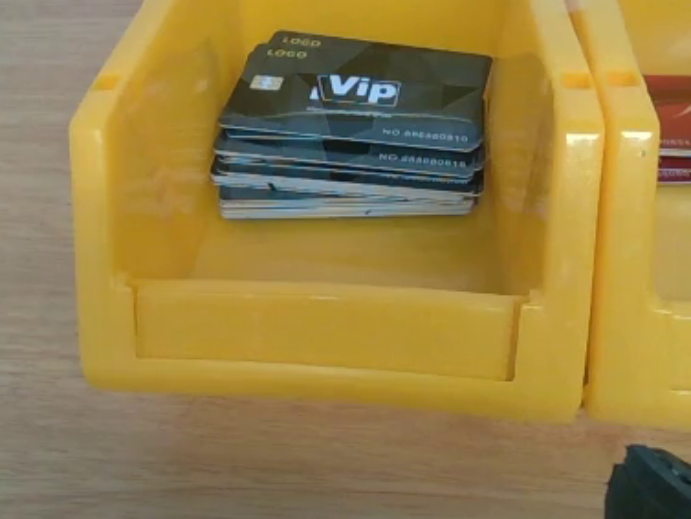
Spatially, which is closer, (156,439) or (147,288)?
(147,288)

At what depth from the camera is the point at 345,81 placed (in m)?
0.256

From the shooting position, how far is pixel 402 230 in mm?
243

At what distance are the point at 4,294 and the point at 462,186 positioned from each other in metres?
0.155

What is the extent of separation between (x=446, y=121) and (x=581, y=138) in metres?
0.087

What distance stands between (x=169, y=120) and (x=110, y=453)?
3.78 inches

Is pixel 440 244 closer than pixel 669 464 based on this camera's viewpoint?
No

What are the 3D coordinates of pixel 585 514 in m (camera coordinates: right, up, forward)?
(0.058, -0.062, 0.182)

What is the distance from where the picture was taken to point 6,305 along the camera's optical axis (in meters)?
0.227

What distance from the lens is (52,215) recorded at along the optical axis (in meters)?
0.256

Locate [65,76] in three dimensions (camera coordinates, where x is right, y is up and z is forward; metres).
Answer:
(-0.131, 0.086, 0.322)

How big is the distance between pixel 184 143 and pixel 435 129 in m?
0.082

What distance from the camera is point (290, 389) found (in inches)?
6.79

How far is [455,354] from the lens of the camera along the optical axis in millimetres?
168

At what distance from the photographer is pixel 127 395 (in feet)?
0.670

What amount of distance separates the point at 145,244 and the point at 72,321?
0.172 ft

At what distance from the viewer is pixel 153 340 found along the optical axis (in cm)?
17.3

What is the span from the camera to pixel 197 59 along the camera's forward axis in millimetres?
228

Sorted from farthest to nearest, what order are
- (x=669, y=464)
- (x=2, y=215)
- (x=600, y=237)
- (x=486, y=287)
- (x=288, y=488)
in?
(x=2, y=215), (x=486, y=287), (x=288, y=488), (x=600, y=237), (x=669, y=464)

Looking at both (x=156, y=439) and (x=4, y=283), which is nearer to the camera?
(x=156, y=439)

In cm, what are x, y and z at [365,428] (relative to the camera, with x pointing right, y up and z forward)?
(0.5, -4.6, 19.8)

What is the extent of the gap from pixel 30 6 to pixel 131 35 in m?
0.223

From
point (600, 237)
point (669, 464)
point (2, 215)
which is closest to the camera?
point (669, 464)
